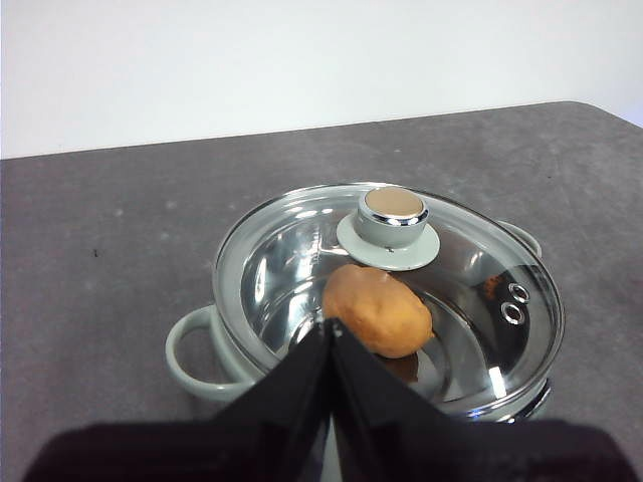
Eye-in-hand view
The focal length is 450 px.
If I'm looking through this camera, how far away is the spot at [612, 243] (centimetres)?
~61.9 cm
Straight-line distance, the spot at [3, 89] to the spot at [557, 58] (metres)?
~1.034 m
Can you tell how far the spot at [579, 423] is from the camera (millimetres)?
~395 mm
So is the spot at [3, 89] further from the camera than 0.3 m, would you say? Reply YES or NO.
YES
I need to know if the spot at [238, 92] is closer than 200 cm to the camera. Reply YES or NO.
YES
